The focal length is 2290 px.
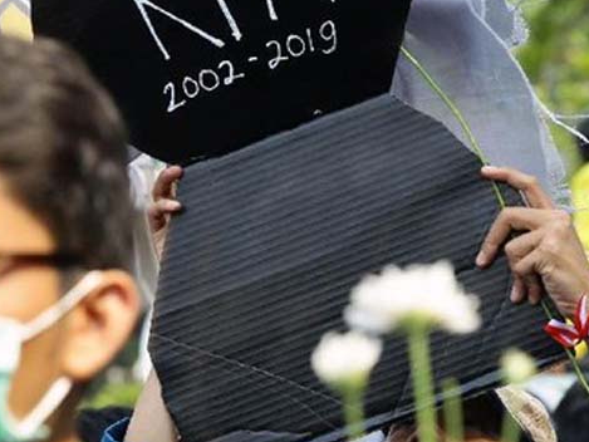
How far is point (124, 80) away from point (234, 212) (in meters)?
0.33

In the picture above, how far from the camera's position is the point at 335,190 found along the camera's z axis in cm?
358

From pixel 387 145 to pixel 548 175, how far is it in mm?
485

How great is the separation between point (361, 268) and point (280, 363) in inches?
7.6

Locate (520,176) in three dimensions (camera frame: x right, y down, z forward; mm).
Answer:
(356, -70, 3604)

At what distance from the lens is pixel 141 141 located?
3.73 meters

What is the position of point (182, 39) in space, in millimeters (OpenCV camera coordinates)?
(-184, -299, 3769)

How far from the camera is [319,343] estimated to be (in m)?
3.51

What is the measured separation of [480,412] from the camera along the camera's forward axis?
156 inches

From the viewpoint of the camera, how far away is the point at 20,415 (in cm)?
272

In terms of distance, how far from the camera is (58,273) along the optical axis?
2753mm

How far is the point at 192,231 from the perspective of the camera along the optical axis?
3.60m

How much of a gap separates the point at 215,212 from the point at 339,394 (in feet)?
1.17

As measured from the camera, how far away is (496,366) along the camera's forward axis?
350 cm

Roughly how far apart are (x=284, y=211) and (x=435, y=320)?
3.21 ft

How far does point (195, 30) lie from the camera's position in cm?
377

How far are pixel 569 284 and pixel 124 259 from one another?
920 millimetres

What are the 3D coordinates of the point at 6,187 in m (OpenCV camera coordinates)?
(-0.34, -0.04, 2.70)
